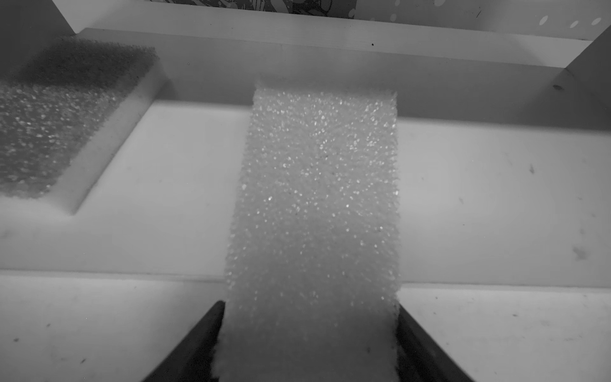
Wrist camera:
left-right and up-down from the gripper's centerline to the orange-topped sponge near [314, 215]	Right: 0.5 cm, up: 3.9 cm.
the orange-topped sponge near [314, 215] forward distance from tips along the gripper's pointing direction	1.1 cm.
